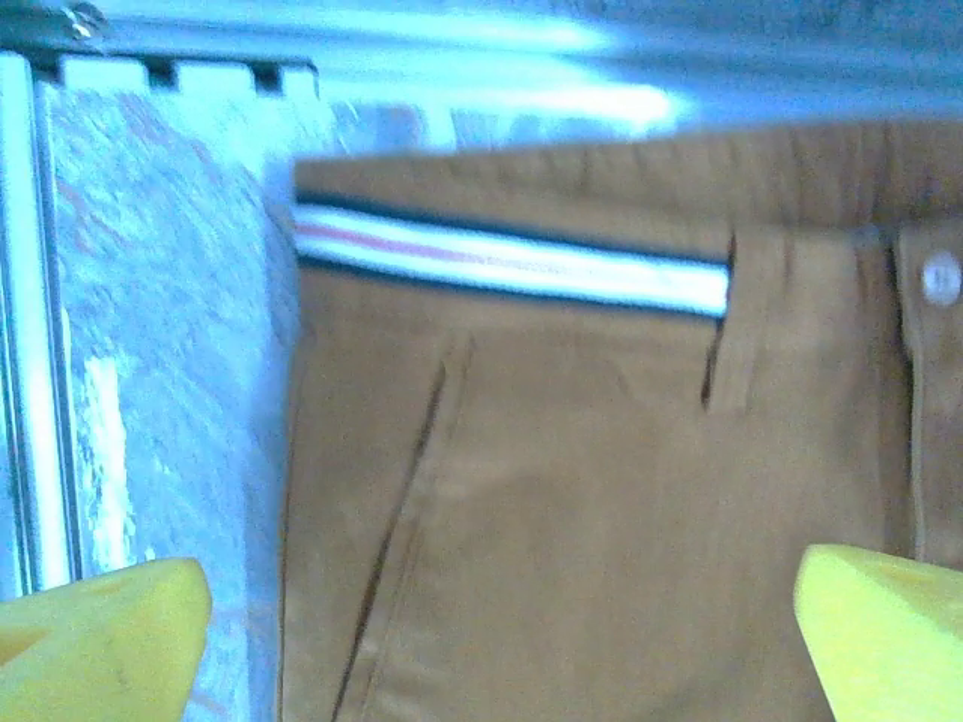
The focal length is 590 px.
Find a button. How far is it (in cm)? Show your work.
Pixel: (941, 277)
Opposite edges: (941, 251), (941, 306)
Size in the image = 306 - 251 = 55 px
Real size ≈ 2.1 cm
Distance = focal length × real size / size in the image = 590 × 2.1 / 55 = 22.5 cm
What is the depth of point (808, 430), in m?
0.214
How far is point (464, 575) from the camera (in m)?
0.181
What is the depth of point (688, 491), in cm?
20.1
